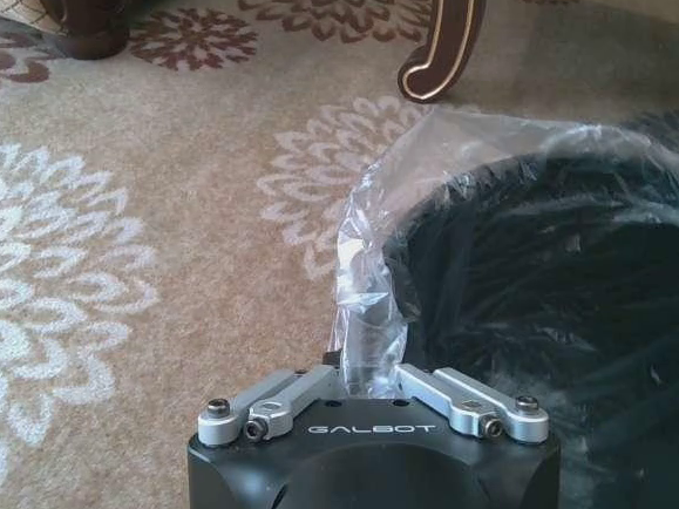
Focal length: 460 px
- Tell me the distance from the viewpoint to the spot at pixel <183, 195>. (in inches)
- 22.3 in.
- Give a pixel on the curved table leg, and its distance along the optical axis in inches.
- <442, 36>, 26.4 in
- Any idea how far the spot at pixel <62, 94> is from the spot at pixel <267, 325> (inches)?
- 19.4 in.
